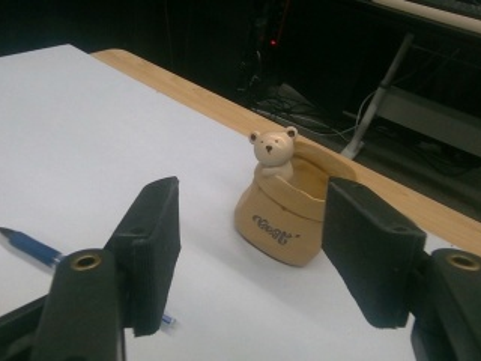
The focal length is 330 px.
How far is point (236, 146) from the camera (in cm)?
39.2
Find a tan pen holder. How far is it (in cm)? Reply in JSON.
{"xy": [278, 212], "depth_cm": 24.0}
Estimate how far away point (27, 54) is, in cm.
47.9
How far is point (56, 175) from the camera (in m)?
0.304
